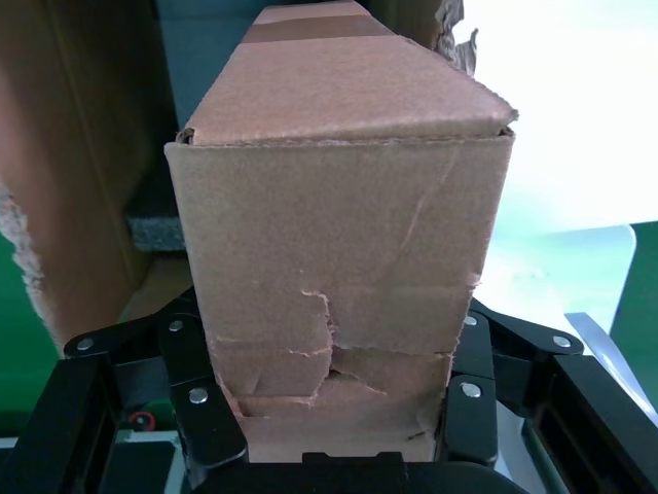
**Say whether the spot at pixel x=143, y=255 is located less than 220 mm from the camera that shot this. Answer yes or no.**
no

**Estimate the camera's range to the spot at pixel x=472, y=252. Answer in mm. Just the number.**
83

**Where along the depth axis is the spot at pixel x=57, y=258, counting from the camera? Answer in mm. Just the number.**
348

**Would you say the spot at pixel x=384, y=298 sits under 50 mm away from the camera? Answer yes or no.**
no

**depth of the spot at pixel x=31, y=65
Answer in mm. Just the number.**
325

